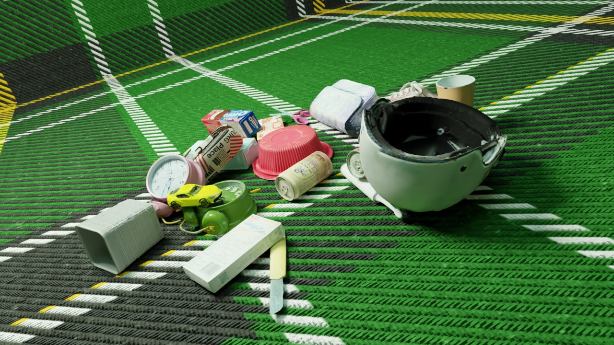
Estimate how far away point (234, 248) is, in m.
0.71
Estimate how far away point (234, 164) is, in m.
1.06
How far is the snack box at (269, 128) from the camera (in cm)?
119.4
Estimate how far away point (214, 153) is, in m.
0.96
